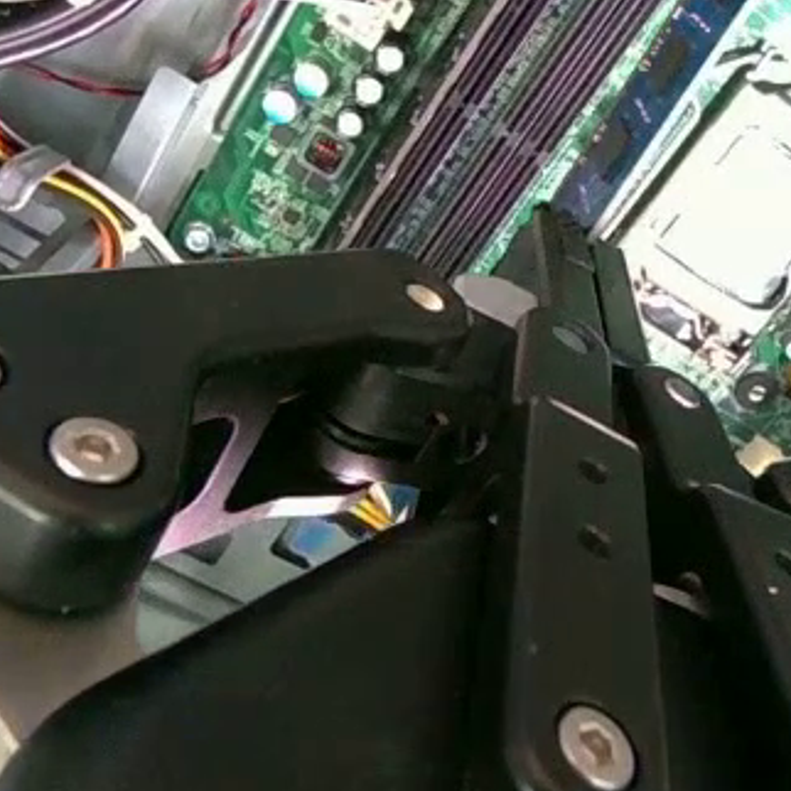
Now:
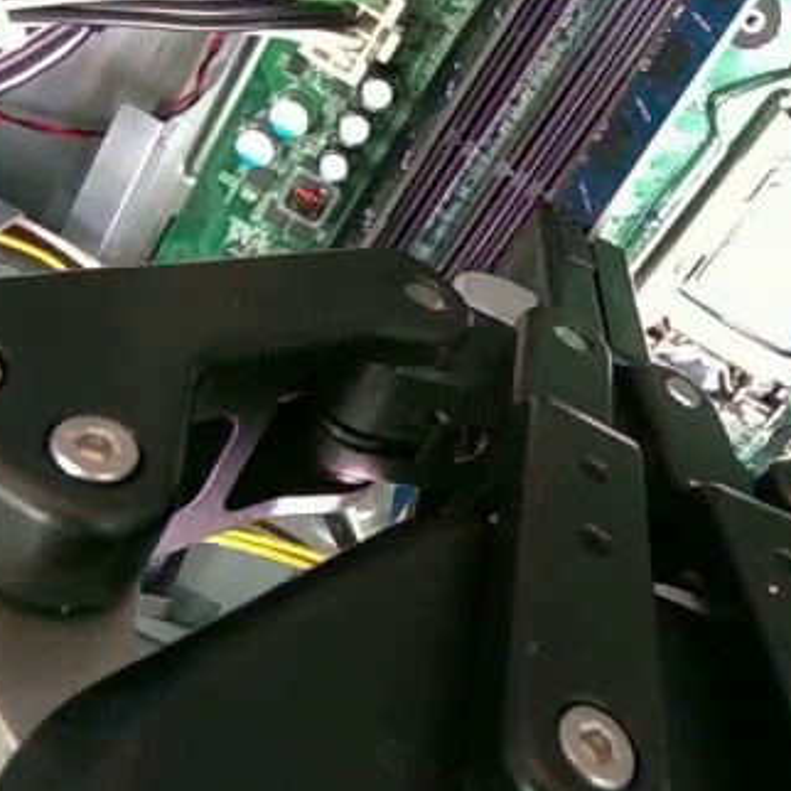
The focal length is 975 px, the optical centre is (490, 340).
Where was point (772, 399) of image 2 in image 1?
[738, 347]
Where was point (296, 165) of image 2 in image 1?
[315, 124]
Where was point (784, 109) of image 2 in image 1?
[750, 82]
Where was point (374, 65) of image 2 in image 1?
[389, 32]
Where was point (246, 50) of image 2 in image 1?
[276, 15]
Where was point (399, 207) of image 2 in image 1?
[406, 163]
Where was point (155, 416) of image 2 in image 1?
on the gripper
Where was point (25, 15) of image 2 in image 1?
out of view
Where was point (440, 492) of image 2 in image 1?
on the gripper
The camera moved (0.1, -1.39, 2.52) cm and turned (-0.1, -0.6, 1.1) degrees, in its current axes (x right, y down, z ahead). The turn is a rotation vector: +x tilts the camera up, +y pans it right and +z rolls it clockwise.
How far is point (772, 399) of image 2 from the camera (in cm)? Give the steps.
Same point in image 1: (738, 347)
Lens distortion: small
Without the rotation = (738, 347) rotated by (0.1, 0.6, -1.1) degrees = (749, 340)
Shift in y = 340 - 399 = -59 px
Pixels from centre = 340 - 340 = 0 px
Depth = (focal length * move down - pixels from centre * move ahead) / shift = (975 * (-1.39) - 0 * 2.52) / (-59) = (-1355.25 - 0) / (-59) = -1355.25 / (-59) = 23.0 cm
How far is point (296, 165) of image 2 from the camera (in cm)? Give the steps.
Same point in image 1: (315, 124)
Lens distortion: small
Without the rotation = (315, 124) rotated by (0.1, 0.6, -1.1) degrees = (321, 126)
Shift in y = 126 - 165 = -39 px
Pixels from centre = 126 - 340 = -214 px
Depth = (focal length * move down - pixels from centre * move ahead) / shift = (975 * (-1.39) - (-214) * 2.52) / (-39) = (-1355.25 - (-539.28)) / (-39) = -815.97 / (-39) = 20.9 cm
